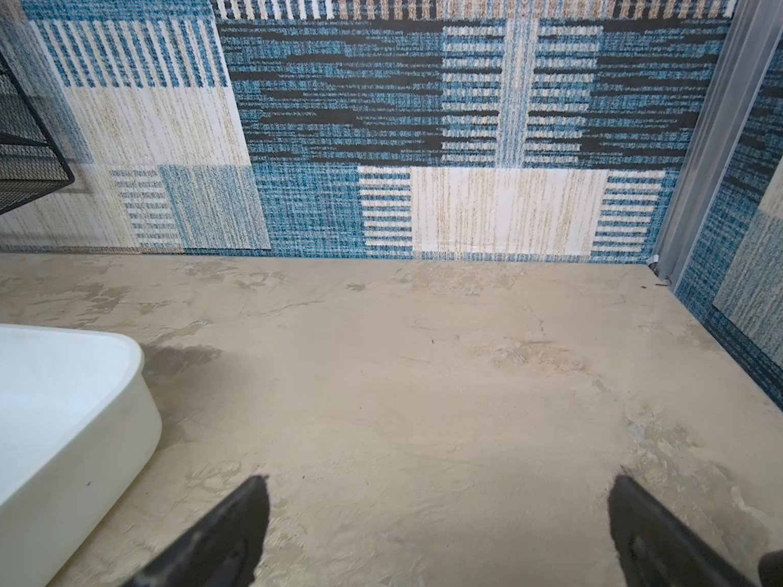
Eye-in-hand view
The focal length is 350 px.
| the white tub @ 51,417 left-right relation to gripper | Left |
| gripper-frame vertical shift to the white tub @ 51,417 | 96 millimetres down |
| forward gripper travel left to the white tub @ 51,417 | 129 millimetres |
